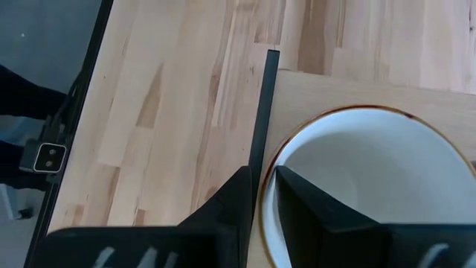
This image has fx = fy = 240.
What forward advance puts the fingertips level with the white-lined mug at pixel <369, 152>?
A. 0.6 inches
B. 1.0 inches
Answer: B. 1.0 inches
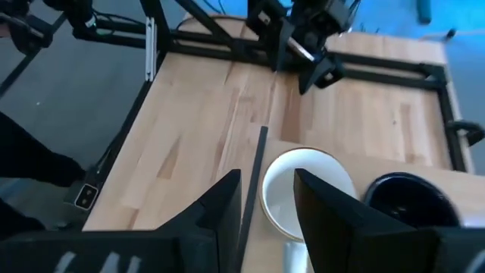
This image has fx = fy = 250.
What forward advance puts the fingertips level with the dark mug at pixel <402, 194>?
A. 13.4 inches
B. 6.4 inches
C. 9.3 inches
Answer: B. 6.4 inches
